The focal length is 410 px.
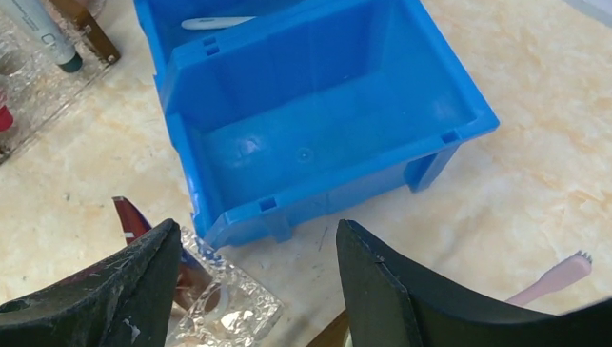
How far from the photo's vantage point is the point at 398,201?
0.396m

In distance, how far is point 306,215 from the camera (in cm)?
37.1

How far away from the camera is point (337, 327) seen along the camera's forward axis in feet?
1.091

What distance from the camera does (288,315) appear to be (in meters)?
0.365

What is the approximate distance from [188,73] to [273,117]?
11.5 cm

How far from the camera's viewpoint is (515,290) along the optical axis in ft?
1.192

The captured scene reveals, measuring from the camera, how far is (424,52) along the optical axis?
0.339 m

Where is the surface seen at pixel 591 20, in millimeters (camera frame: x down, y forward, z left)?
(-162, 457, -301)

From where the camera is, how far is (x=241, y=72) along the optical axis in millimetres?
363

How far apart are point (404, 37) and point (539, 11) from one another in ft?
0.673

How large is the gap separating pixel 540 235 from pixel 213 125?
1.054 feet

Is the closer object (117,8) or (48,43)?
(48,43)

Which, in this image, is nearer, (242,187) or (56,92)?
(242,187)

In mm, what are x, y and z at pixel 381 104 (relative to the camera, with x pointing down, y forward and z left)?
(-71, 430, -76)

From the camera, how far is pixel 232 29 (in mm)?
339

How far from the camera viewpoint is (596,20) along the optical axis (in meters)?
0.457

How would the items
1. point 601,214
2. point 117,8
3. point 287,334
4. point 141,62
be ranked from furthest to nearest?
1. point 117,8
2. point 141,62
3. point 601,214
4. point 287,334

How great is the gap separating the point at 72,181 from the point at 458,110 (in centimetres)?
38.2

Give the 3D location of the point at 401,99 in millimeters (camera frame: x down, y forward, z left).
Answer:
(-73, 418, -94)

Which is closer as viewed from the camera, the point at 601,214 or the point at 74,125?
the point at 601,214

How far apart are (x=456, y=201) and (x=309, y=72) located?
7.23 inches

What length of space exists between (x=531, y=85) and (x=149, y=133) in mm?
400

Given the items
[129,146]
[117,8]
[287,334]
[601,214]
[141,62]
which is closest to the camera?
[287,334]
